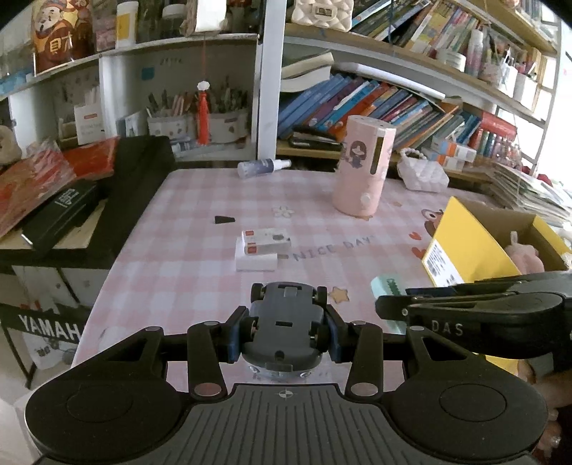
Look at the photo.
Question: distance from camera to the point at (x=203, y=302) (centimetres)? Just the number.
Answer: 28

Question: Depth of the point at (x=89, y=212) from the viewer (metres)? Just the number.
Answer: 0.36

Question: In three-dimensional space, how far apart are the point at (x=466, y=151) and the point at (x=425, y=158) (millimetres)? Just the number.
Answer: 162

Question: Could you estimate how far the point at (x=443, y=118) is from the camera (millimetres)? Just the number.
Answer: 603

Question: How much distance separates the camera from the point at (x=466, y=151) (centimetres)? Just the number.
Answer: 62

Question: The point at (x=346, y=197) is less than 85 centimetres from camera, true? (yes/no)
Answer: yes

